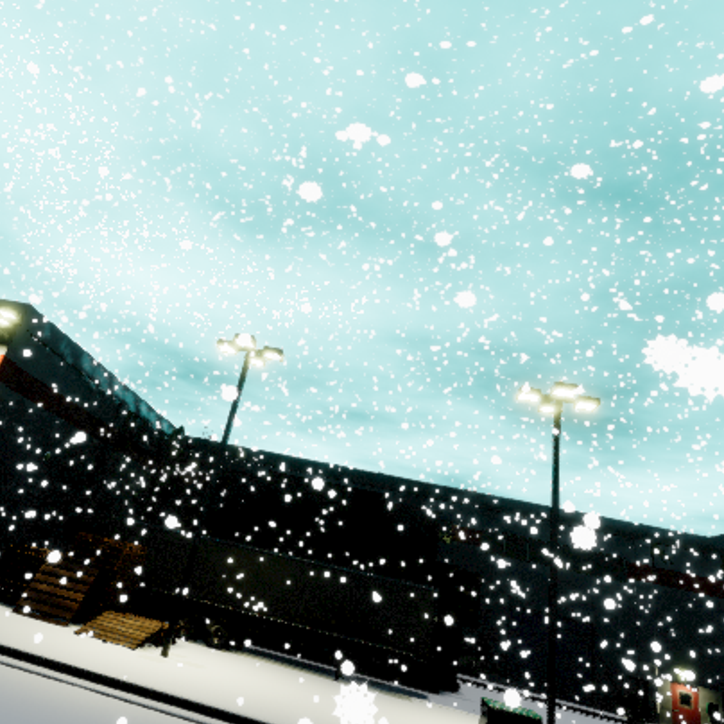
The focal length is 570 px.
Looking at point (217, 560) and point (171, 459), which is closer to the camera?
point (217, 560)

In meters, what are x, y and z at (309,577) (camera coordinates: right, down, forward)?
(-2.46, 9.19, 26.08)

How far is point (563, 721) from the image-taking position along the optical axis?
29876 mm

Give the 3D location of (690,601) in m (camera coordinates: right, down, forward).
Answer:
(20.11, 14.48, 39.66)

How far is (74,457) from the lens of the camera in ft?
99.0

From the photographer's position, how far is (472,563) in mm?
40745

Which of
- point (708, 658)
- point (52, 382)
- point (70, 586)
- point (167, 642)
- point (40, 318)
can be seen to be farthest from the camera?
point (708, 658)

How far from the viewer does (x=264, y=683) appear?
1732 centimetres

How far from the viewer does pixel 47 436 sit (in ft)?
90.1

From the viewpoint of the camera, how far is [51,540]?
29.5 meters

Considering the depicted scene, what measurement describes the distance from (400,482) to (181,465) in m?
16.4

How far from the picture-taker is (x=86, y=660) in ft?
46.5

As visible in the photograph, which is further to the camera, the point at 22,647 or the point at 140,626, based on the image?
the point at 140,626

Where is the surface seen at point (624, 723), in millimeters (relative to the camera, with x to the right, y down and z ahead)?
(14035, 19370, 35372)

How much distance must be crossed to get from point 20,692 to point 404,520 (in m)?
24.2

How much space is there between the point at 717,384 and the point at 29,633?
737 inches

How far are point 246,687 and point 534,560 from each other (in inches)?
1138

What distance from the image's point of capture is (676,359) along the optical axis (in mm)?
2160

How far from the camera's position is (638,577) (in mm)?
39985

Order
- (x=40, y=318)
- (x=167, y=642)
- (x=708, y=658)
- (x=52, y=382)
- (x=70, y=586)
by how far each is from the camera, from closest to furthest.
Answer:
(x=167, y=642), (x=70, y=586), (x=40, y=318), (x=52, y=382), (x=708, y=658)

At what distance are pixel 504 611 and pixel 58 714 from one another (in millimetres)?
33718

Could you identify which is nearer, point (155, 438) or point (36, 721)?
point (36, 721)

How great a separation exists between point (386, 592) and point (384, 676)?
16.2 ft
